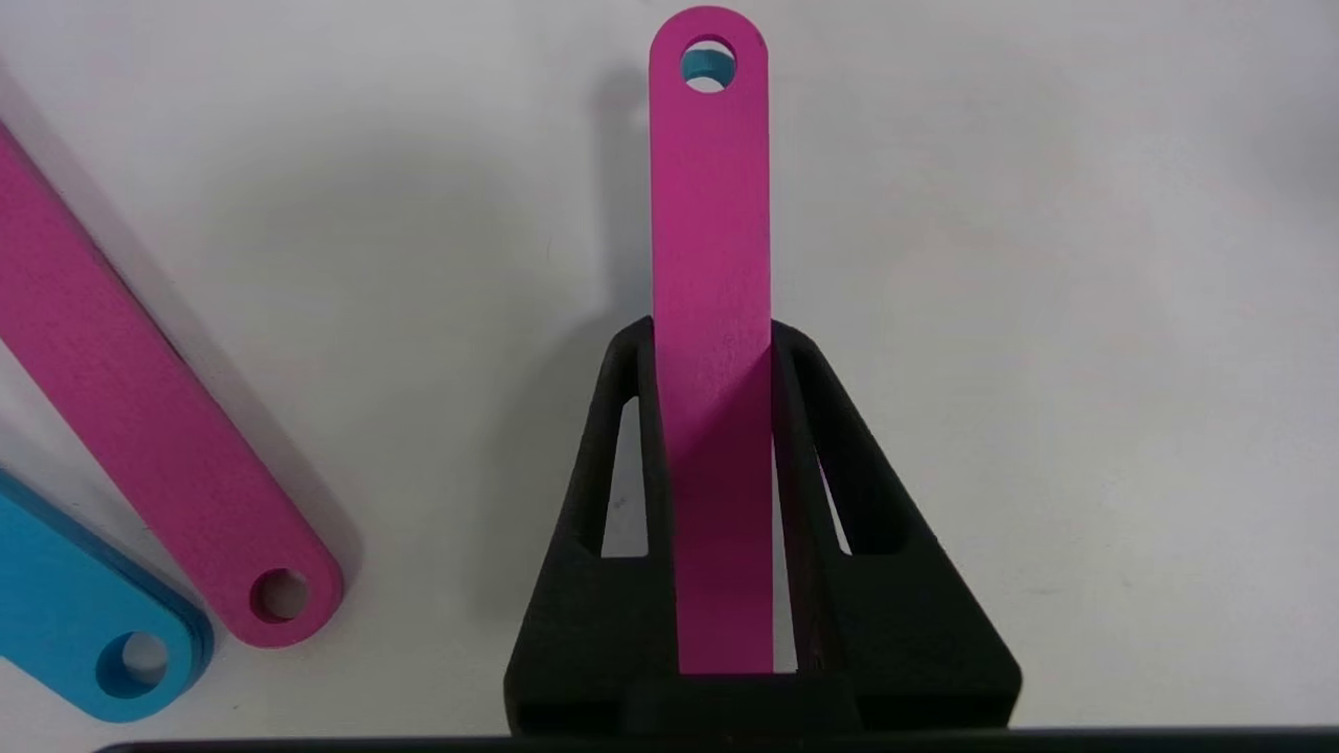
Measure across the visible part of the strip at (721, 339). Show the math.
Real size ≈ 1.9 cm
Edge pixels: (654, 341), (770, 339)
Apparent size = sqrt((770 - 654)^2 + (341 - 339)^2) = 116 px
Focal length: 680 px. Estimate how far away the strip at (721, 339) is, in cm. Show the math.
Distance = focal length * real size / apparent size = 680 * 1.9 / 116 = 11.1 cm
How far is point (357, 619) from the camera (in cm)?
12.0
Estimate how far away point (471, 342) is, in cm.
13.2
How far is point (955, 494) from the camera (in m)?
0.147
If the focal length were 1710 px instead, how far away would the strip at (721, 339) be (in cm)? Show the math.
Distance = focal length * real size / apparent size = 1710 * 1.9 / 116 = 28.0 cm
